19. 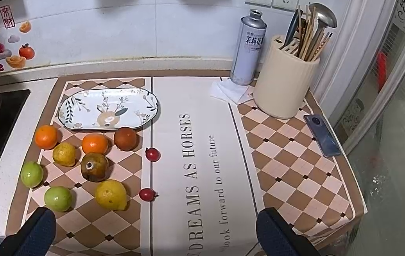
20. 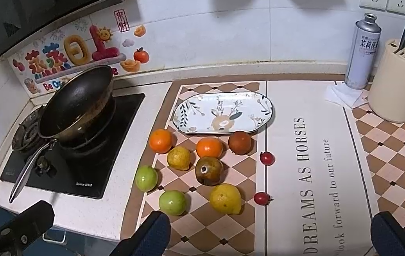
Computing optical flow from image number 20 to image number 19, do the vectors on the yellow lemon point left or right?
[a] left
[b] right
[a] left
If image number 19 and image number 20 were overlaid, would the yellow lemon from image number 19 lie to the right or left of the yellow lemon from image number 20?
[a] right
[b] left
[b] left
